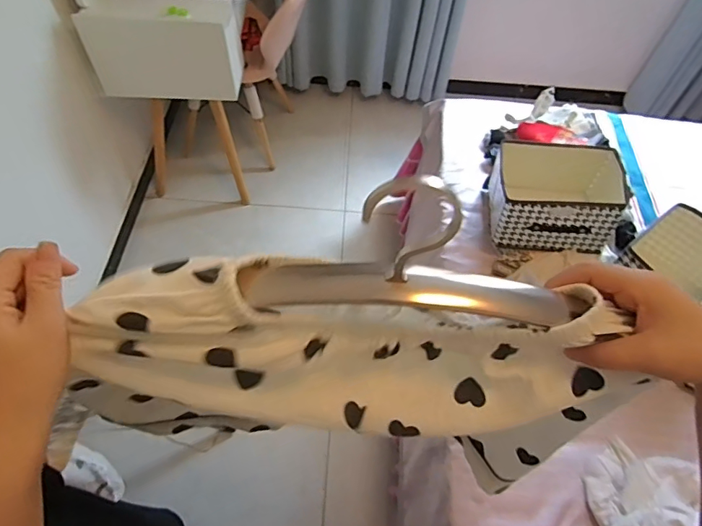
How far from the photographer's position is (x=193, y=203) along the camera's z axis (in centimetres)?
190.9

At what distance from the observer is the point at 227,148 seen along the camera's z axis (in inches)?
67.75

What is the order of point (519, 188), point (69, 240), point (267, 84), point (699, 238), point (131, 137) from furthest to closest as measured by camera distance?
1. point (267, 84)
2. point (131, 137)
3. point (69, 240)
4. point (519, 188)
5. point (699, 238)

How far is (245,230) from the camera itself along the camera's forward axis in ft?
5.81

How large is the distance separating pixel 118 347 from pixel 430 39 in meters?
1.96

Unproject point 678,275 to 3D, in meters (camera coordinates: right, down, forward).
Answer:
(0.798, 0.031, 1.166)

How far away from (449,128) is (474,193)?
0.865 feet

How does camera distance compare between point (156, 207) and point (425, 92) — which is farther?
point (425, 92)

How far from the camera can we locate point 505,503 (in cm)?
87.3

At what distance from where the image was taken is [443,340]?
1.130ft

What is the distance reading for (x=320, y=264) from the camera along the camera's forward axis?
13.37 inches

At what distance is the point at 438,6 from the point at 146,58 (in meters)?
1.10

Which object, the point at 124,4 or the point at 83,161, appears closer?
the point at 124,4

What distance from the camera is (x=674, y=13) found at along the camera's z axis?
199.5 centimetres

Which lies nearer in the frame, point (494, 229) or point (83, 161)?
point (494, 229)

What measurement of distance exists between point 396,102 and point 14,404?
2147mm

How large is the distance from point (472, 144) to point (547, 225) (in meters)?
0.42

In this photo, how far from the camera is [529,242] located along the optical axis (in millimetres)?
1100

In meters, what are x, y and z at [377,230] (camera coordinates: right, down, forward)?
(0.099, -0.123, 1.789)

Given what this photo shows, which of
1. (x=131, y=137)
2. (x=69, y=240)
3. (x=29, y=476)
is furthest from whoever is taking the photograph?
(x=131, y=137)

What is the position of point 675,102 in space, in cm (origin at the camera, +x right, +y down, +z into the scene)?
(148.5, -73.2, 218.9)

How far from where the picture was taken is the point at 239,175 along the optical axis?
1.80 metres

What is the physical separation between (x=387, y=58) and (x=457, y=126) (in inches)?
32.96
